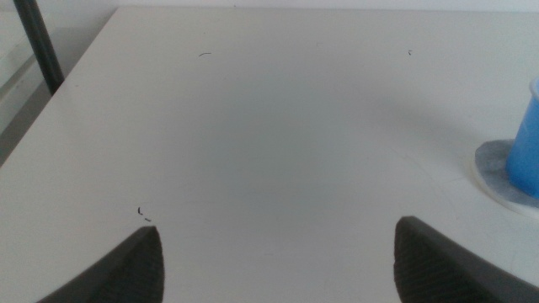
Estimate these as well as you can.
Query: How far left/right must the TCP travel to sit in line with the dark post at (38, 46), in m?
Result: left 0.230 m
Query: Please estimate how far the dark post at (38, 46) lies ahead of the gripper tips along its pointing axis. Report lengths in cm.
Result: 28.7 cm
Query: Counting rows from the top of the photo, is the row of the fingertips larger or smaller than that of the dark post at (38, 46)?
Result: larger
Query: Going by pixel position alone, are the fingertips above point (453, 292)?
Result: yes
